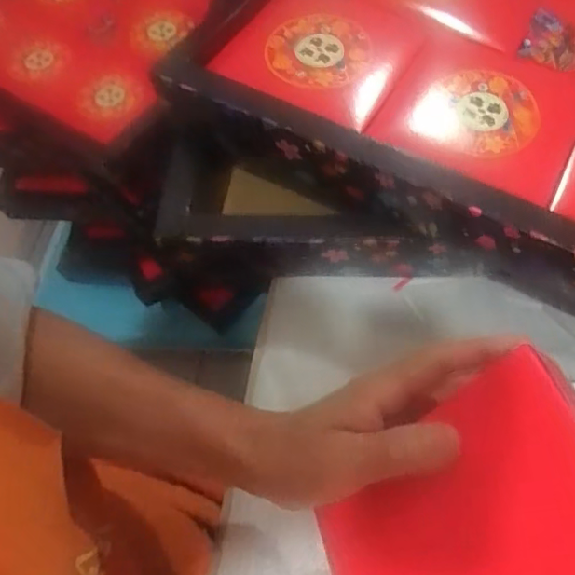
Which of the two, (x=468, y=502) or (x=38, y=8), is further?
(x=38, y=8)

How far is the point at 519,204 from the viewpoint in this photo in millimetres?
308

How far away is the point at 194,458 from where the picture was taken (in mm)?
305

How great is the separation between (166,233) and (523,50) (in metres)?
0.294

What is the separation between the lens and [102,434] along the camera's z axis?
0.329m

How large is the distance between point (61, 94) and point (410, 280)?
22.82 inches

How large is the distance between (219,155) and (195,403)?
24.3 cm

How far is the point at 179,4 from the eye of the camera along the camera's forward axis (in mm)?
861

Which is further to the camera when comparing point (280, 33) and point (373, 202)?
point (280, 33)

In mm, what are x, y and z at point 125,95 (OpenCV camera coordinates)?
(-203, -254, 765)

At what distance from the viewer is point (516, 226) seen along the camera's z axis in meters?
0.303

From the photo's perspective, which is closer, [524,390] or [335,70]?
[524,390]

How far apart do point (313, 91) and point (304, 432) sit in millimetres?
243

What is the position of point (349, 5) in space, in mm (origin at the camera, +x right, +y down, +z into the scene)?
(51, -229, 431)

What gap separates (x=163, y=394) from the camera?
0.325 m

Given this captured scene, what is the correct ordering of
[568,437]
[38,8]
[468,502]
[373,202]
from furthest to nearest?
[38,8]
[373,202]
[468,502]
[568,437]

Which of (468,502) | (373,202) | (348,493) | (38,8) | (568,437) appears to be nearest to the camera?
(568,437)

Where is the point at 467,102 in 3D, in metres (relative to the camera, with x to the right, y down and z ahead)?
(0.125, -0.129, 0.363)

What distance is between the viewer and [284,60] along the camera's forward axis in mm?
404

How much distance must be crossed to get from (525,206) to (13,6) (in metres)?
0.887

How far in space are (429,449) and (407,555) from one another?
0.042m

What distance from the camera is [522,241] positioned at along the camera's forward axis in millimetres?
312

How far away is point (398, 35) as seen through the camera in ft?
1.379
